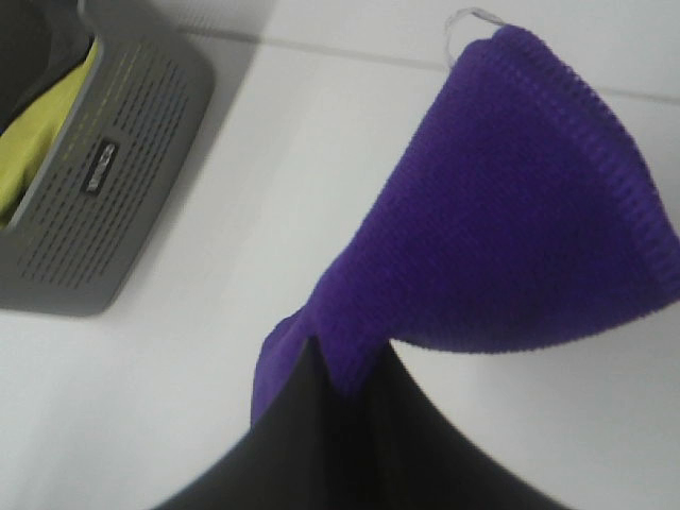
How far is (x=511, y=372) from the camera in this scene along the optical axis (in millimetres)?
426

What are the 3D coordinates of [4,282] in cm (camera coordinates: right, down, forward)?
(-31.4, 4.2, 50.2)

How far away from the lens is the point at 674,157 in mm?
413

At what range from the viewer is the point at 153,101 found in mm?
557

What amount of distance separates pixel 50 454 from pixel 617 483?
0.58 metres

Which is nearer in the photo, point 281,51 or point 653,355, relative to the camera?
point 653,355

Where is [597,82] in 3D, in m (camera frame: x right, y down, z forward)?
(0.216, -0.129, 0.450)

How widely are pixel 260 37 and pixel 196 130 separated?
132 mm

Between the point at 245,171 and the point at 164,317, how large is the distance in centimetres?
18.5

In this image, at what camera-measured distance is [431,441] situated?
3.00 inches

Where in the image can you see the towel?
(510,234)

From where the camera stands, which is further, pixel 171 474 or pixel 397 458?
pixel 171 474

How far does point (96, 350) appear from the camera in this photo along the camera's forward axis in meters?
0.62

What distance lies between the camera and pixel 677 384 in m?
0.38

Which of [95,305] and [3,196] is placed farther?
[95,305]

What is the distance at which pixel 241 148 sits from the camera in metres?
0.60

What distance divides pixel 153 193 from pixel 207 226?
7.3 centimetres

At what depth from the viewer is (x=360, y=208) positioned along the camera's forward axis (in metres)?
0.52
